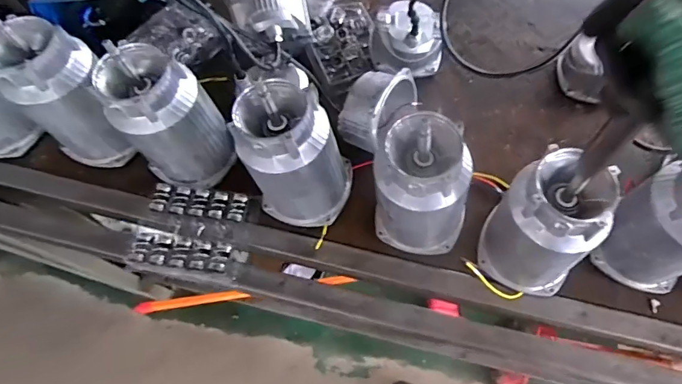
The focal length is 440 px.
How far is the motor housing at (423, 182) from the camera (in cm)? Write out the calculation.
Endpoints: (422, 110), (422, 255)
True size ~ 19.4 cm
Apparent size = 255 - 110 = 145 px
Depth = focal length * true size / apparent size = 440 * 19.4 / 145 = 58.9 cm
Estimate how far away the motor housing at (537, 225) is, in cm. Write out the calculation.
Endpoints: (581, 149), (493, 280)
True size ~ 20.4 cm
Apparent size = sqrt((581 - 493)**2 + (280 - 149)**2) = 158 px
Depth = focal length * true size / apparent size = 440 * 20.4 / 158 = 56.8 cm
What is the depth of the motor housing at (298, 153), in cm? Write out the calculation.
Endpoints: (257, 81), (324, 226)
True size ~ 22.1 cm
Apparent size = sqrt((324 - 257)**2 + (226 - 81)**2) = 160 px
Depth = focal length * true size / apparent size = 440 * 22.1 / 160 = 60.8 cm
